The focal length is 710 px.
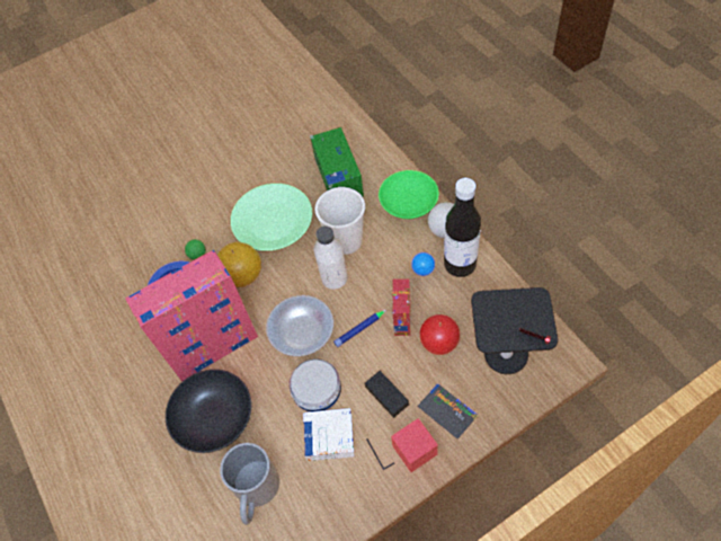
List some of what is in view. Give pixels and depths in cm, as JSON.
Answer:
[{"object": "block", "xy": [386, 393], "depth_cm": 117.4}, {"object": "plate", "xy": [270, 216], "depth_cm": 140.5}, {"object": "cube", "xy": [415, 445], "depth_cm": 109.5}, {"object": "marker", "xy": [357, 328], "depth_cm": 125.0}]

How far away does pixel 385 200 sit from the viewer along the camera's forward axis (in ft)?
4.568

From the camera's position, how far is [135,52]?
66.80 inches

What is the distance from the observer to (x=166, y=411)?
116.9 centimetres

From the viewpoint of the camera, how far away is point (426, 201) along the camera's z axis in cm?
139.2

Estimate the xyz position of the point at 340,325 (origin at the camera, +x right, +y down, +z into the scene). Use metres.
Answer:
(-0.035, 0.097, 1.272)

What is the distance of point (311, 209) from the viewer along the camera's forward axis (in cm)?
138.3

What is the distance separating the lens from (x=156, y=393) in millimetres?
1232

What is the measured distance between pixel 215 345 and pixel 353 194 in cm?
36.2

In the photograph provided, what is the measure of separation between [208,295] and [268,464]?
0.271 m

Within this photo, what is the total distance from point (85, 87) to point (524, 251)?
1.240m

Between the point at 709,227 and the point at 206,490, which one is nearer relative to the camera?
the point at 206,490

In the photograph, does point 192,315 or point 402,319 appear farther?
point 402,319

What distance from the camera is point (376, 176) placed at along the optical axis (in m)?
1.441

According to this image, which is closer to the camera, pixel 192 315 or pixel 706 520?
pixel 192 315

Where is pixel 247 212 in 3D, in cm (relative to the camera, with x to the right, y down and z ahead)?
(-22.3, -11.4, 140.8)

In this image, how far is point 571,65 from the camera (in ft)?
7.879

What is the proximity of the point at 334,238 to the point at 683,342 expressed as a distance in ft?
3.745
